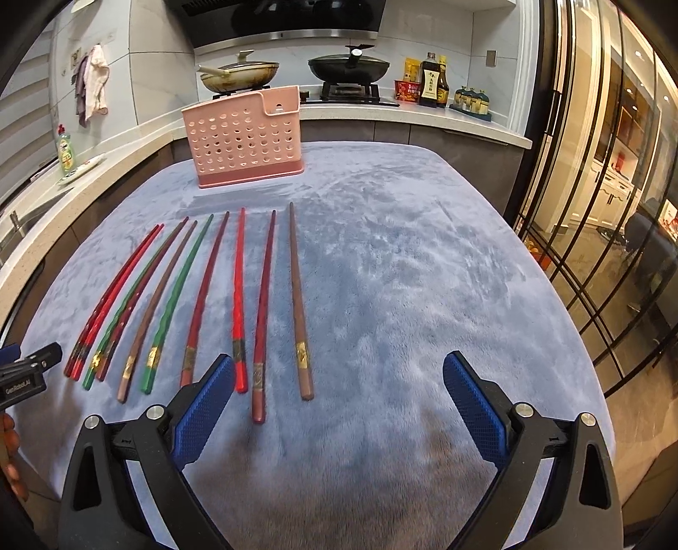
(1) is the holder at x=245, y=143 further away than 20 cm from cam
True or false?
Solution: true
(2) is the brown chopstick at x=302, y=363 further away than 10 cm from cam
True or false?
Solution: true
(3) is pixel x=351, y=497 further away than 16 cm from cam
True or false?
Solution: false
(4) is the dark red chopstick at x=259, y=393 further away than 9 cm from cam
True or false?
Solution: true
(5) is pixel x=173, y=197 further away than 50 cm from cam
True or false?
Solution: false
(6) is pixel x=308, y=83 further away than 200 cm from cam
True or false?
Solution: false
